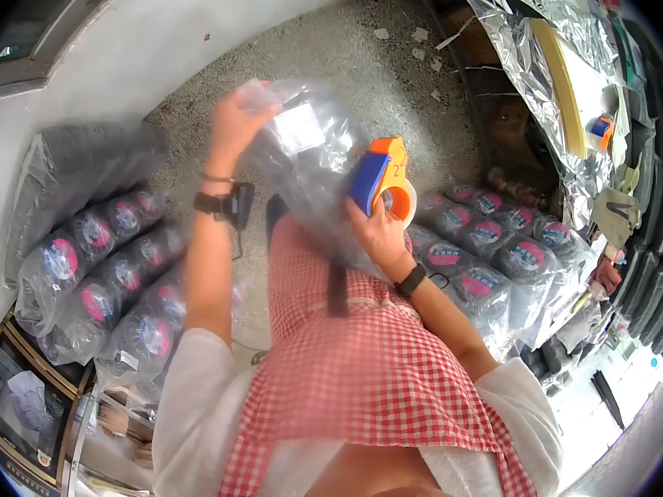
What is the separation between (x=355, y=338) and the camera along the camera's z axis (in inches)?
9.54

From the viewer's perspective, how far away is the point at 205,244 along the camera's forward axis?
11.67 inches

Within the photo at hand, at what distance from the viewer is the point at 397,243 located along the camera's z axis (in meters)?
0.41

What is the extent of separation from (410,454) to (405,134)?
124.6cm

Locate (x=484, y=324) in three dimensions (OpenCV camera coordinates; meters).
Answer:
(0.514, 0.252, 0.714)

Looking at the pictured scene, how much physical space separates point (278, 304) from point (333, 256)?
138 millimetres

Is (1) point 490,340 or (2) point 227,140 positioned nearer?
(2) point 227,140

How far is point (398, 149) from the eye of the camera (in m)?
0.38

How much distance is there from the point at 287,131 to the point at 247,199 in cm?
11.8

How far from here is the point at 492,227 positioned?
871 mm

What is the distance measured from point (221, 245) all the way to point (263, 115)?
18.1 cm

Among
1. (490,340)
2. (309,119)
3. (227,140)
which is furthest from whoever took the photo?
(490,340)

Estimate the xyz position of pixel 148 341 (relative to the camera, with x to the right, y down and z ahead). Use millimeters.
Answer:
(-553, 283, 590)

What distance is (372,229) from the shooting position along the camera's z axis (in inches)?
15.48

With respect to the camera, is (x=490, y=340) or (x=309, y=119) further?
(x=490, y=340)

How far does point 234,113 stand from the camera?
0.27 meters

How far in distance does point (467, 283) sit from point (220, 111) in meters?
0.85

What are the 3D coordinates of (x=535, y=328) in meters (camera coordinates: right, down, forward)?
(0.868, 0.330, 0.782)

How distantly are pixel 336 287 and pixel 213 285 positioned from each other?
178 millimetres

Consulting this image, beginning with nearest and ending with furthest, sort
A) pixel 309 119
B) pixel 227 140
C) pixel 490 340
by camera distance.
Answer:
pixel 227 140
pixel 309 119
pixel 490 340

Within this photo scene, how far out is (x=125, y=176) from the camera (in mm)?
698

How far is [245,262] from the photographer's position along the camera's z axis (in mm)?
1333
